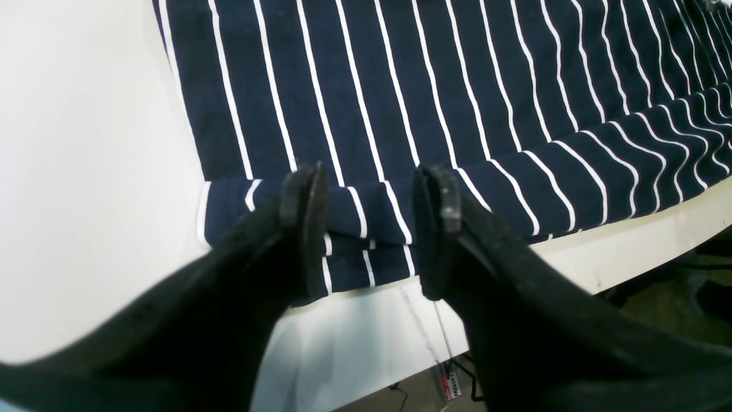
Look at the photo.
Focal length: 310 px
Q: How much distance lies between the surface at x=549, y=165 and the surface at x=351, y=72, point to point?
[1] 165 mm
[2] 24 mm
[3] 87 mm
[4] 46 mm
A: [1]
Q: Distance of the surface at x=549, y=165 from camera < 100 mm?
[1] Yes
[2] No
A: [2]
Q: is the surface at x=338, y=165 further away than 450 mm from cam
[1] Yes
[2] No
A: [2]
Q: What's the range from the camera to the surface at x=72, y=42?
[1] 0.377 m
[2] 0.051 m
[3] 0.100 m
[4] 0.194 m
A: [4]
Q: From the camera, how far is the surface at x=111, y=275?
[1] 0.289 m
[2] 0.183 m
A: [2]
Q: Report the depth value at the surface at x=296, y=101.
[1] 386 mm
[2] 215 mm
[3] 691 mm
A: [2]
